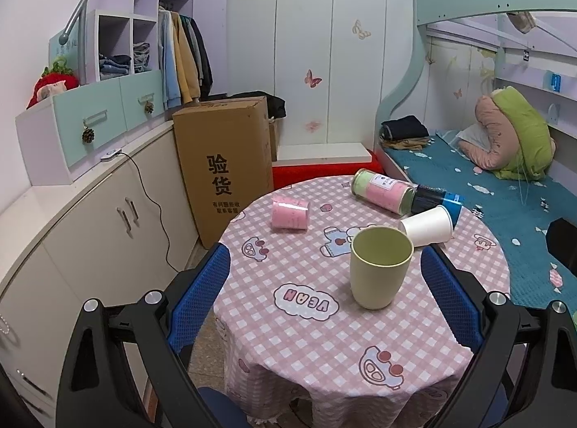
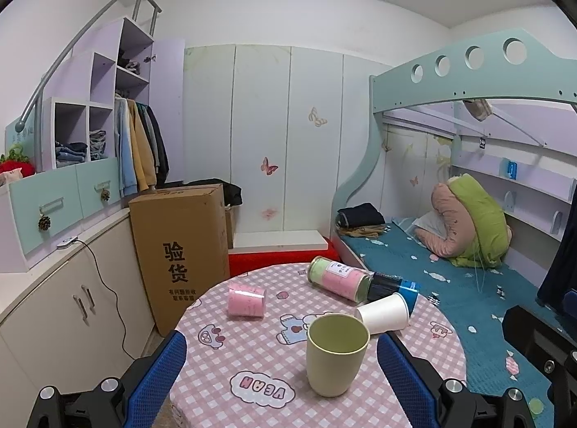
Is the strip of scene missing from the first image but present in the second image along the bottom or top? Top.
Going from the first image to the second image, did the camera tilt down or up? Up.
